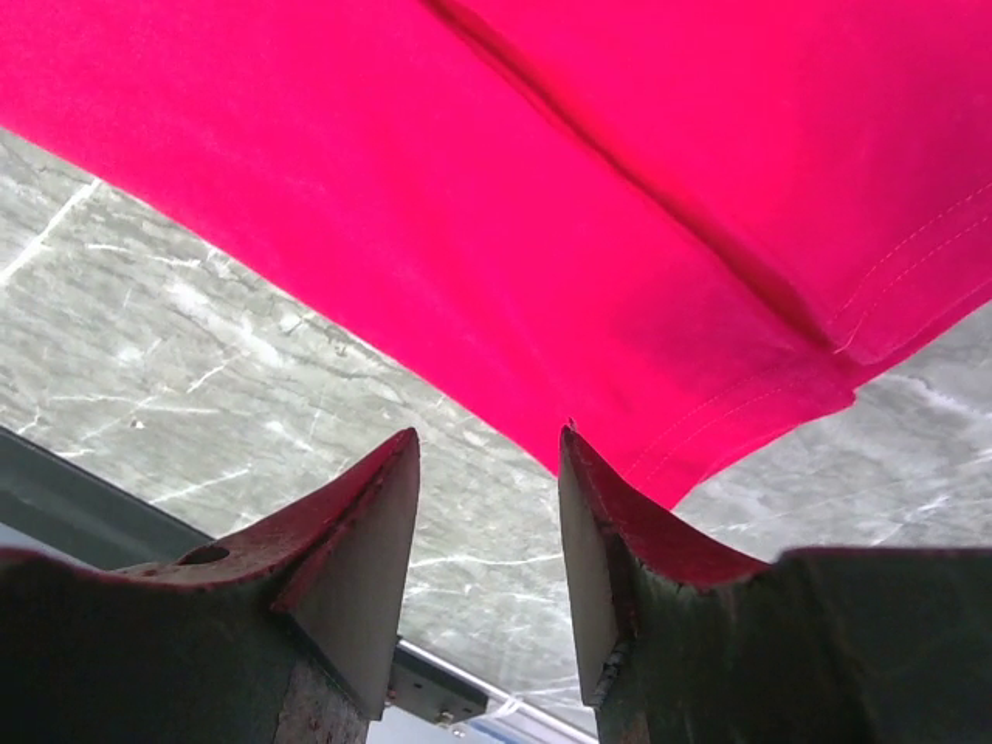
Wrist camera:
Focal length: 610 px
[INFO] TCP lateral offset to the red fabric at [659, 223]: Right 4.4 centimetres.
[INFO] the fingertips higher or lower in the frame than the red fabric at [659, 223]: Lower.
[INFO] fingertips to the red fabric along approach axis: 4.9 centimetres.
